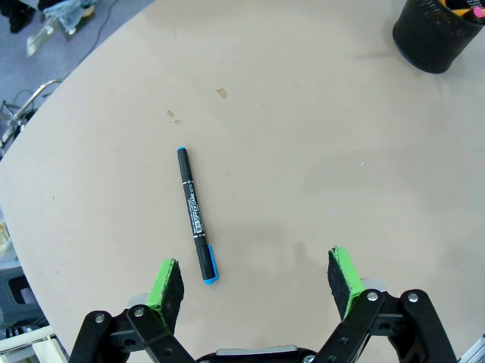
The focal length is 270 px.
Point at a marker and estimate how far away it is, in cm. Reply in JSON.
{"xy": [204, 249], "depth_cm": 24.4}
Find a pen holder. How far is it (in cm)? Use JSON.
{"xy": [430, 34], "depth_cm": 18.0}
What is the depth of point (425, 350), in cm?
6.1
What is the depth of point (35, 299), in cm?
124.4
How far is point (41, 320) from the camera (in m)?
1.075
